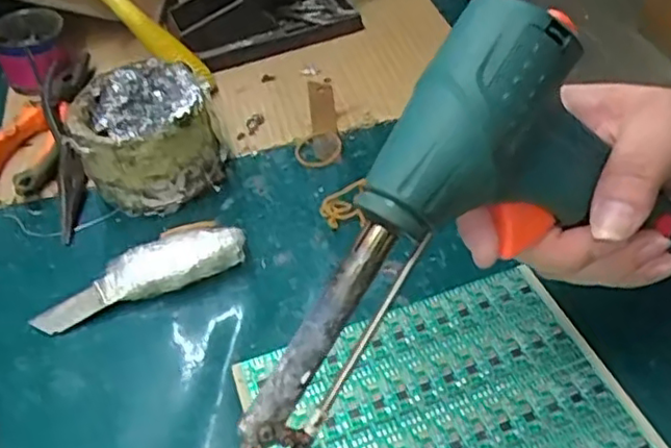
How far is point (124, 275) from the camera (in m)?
0.37
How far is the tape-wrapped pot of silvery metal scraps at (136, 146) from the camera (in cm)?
43.0
